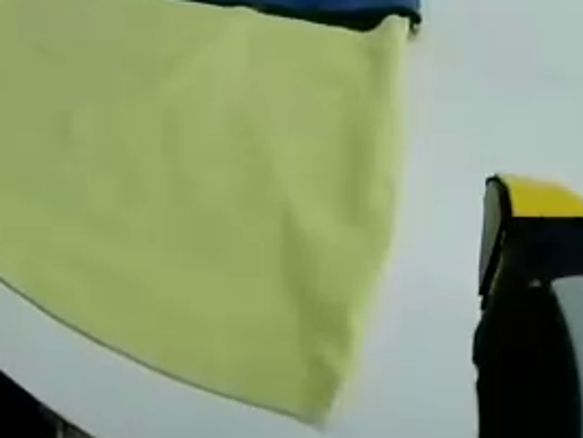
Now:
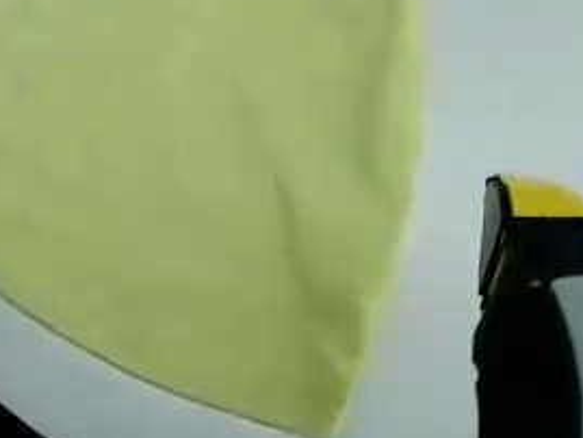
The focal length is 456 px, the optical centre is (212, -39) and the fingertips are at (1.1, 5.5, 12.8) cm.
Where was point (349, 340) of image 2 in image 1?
[341, 344]
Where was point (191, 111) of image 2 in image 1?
[203, 148]
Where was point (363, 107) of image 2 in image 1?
[351, 152]
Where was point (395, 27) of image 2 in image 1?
[381, 88]
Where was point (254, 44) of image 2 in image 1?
[258, 93]
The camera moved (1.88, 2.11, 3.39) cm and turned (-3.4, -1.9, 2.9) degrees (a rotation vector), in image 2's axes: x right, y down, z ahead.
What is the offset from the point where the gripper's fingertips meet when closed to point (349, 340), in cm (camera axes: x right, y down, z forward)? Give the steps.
Same point in image 1: (341, 344)
Lens distortion: too large to triangulate
Depth ≈ 11.0 cm
Right of the camera ≈ 4.7 cm
Down from the camera ≈ 12.9 cm
Offset = (right, down, depth) - fingertips = (4.7, 12.9, 11.0) - (1.1, 5.5, 12.8) = (3.6, 7.4, -1.8) cm
Between the fingers? no
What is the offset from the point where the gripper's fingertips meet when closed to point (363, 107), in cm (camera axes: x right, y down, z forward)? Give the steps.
Same point in image 1: (351, 152)
Lens distortion: too large to triangulate
Depth ≈ 18.0 cm
Right of the camera ≈ 6.4 cm
Down from the camera ≈ 6.2 cm
Offset = (right, down, depth) - fingertips = (6.4, 6.2, 18.0) - (1.1, 5.5, 12.8) = (5.3, 0.7, 5.2) cm
Between the fingers? no
